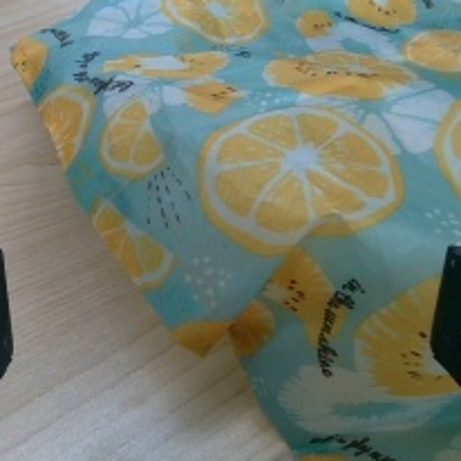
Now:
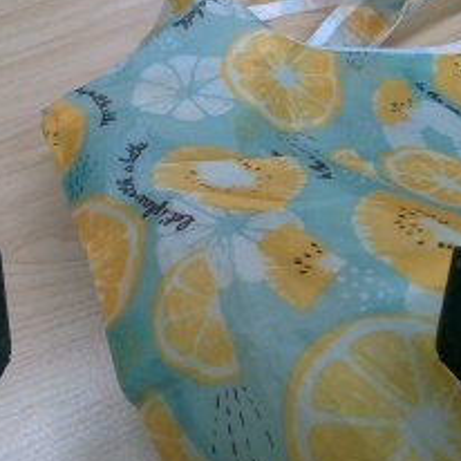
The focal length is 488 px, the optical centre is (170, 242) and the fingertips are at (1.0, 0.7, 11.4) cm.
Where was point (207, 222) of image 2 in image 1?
[143, 83]
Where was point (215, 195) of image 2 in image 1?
[153, 71]
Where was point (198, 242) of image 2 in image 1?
[135, 93]
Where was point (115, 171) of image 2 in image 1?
[72, 69]
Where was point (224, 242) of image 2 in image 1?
[156, 89]
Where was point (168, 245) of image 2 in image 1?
[112, 100]
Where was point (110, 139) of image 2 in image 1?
[68, 53]
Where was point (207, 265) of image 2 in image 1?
[141, 103]
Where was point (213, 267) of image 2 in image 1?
[146, 103]
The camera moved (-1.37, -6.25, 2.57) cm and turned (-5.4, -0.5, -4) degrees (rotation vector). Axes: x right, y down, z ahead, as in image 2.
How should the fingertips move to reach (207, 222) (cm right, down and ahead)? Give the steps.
Same point in image 1: (143, 83)
Lens distortion: small
Without the rotation = (143, 83) rotated by (5.4, 0.5, 4) degrees = (160, 29)
Shift in y = 29 - 222 = -193 px
Pixels from centre = 29 - 242 = -213 px
Depth = (focal length × move down - pixels from centre × move ahead) / shift = (488 × (-6.25) - (-213) × 2.57) / (-193) = (-3050 - (-547.41)) / (-193) = -2502.59 / (-193) = 13.0 cm
Right of the camera = (x - centre x) × depth / focal length = (207 - 170) × 13.0 / 488 = 1.0 cm
Down from the camera = (y - centre y) × depth / focal length = (222 - 242) × 13.0 / 488 = -0.5 cm
From the fingertips = (right, down, depth) - fingertips = (1.0, -0.5, 13.0) - (1.0, 0.7, 11.4) = (0.0, -1.2, 1.6) cm
Would closing now pinch that exact spot? no
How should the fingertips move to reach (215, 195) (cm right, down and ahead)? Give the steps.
Same point in image 1: (153, 71)
Lens distortion: small
Without the rotation = (153, 71) rotated by (5.4, 0.5, 4) degrees = (171, 17)
Shift in y = 17 - 195 = -178 px
Pixels from centre = 17 - 242 = -225 px
Depth = (focal length × move down - pixels from centre × move ahead) / shift = (488 × (-6.25) - (-225) × 2.57) / (-178) = (-3050 - (-578.25)) / (-178) = -2471.75 / (-178) = 13.9 cm
Right of the camera = (x - centre x) × depth / focal length = (215 - 170) × 13.9 / 488 = 1.3 cm
Down from the camera = (y - centre y) × depth / focal length = (195 - 242) × 13.9 / 488 = -1.3 cm
From the fingertips = (right, down, depth) - fingertips = (1.3, -1.3, 13.9) - (1.0, 0.7, 11.4) = (0.3, -2.0, 2.5) cm
Would closing now pinch that exact spot? no
